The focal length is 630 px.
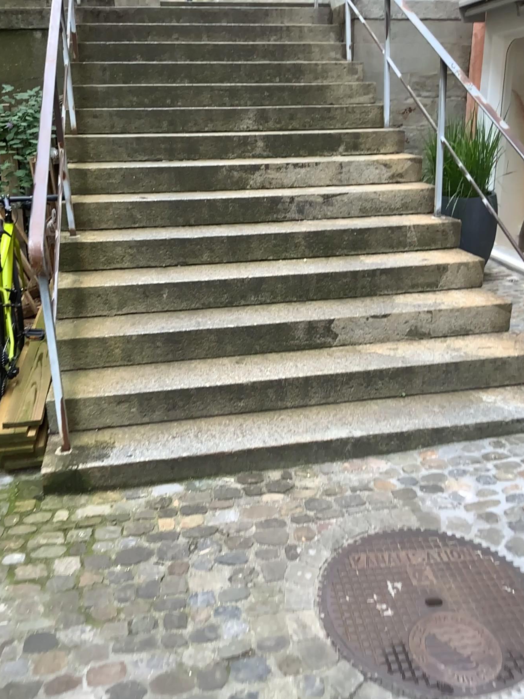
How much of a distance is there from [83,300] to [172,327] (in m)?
0.49

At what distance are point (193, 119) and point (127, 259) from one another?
1.60 m

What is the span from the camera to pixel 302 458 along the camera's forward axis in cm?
278

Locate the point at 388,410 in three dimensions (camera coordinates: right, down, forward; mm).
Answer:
(597, 287, 2979)

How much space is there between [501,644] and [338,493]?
0.85m

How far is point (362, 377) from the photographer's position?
10.3 ft

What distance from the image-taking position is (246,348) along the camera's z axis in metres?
3.20

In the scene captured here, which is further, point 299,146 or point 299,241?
point 299,146

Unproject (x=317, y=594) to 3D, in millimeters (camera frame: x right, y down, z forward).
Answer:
(180, 792, 2055)

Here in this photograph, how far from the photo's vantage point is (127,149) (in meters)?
4.20

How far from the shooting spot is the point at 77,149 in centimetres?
410

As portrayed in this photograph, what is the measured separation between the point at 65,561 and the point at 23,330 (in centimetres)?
139

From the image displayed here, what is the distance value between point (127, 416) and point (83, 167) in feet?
6.40

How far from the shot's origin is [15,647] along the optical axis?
6.09 ft

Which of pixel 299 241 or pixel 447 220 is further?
pixel 447 220

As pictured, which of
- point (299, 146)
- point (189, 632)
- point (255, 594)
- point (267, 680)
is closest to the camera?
point (267, 680)

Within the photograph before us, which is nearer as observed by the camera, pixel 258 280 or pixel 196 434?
pixel 196 434

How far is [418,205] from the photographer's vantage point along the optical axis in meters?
4.11

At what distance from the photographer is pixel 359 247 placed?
3.75m

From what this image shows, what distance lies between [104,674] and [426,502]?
1348mm

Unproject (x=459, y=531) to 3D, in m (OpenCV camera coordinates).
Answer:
(0.73, 0.67, 2.33)

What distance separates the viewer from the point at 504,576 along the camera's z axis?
2.10m

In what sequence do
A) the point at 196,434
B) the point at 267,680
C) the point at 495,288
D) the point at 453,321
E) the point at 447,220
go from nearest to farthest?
the point at 267,680
the point at 196,434
the point at 453,321
the point at 495,288
the point at 447,220
